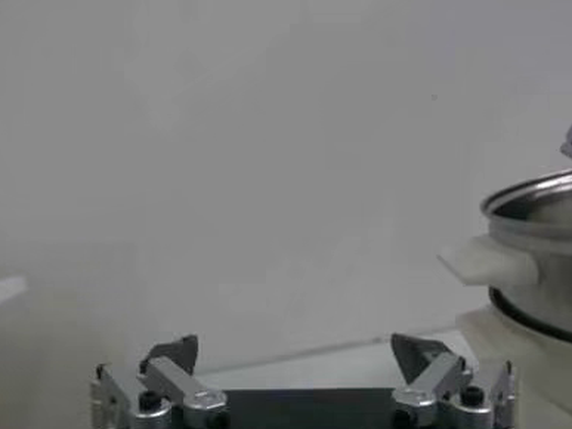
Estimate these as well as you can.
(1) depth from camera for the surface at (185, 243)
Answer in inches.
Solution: 27.0 inches
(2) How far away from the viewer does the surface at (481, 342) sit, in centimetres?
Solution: 33.7 centimetres
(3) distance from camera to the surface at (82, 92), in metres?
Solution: 0.661 metres
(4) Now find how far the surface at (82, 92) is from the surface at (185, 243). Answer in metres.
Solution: 0.250 metres
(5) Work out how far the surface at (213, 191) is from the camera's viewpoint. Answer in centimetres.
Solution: 67.7 centimetres
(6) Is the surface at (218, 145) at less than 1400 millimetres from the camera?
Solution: yes
